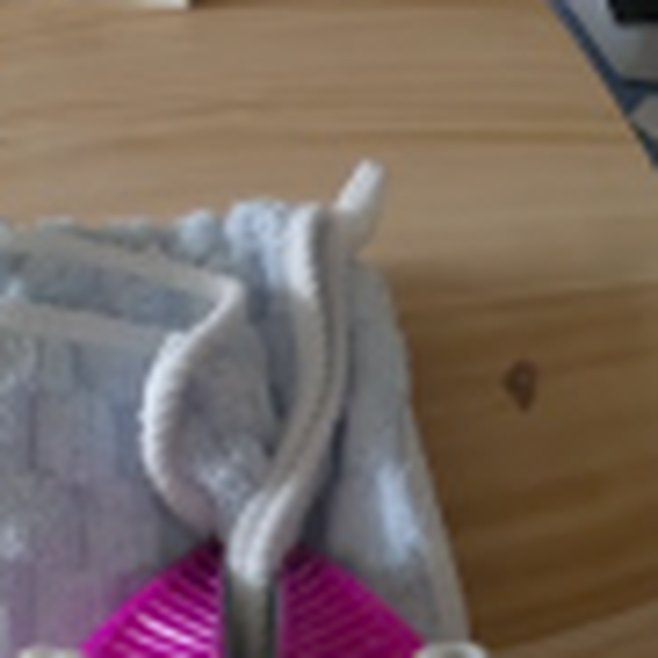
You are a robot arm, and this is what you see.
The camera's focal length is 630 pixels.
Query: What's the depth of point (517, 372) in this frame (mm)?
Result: 251 mm
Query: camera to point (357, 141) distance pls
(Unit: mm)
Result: 308 mm
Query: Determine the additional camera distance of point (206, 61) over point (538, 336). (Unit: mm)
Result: 76 mm
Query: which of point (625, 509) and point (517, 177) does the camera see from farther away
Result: point (517, 177)
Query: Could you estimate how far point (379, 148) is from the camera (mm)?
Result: 306 mm
